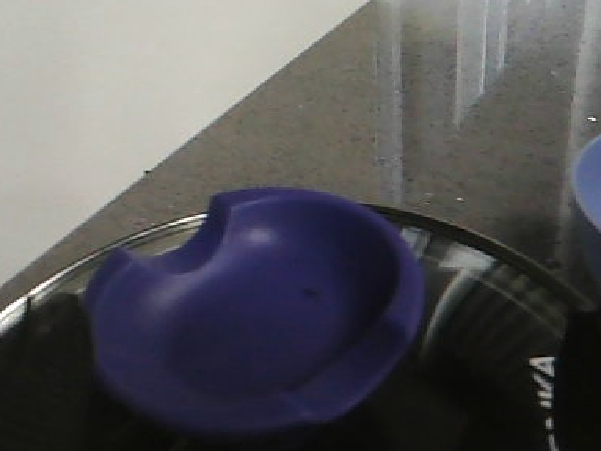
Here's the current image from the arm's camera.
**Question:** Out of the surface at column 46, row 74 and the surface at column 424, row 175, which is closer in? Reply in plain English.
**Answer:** For the surface at column 46, row 74 versus the surface at column 424, row 175, closer to the camera is the surface at column 46, row 74.

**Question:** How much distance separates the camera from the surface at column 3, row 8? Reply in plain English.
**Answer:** The camera is separated from the surface at column 3, row 8 by 39.0cm.

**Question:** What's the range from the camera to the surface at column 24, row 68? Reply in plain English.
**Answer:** The image puts the surface at column 24, row 68 at a depth of 41.0cm.

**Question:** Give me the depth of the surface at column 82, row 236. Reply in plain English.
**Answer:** The distance between the lens and the surface at column 82, row 236 is 47.0cm.

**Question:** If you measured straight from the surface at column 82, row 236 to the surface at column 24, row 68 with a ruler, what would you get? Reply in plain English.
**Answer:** The distance separating the surface at column 82, row 236 and the surface at column 24, row 68 is roughly 10.8cm.

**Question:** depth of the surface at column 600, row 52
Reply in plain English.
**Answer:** The distance from the camera to the surface at column 600, row 52 comes out to 62.8cm.

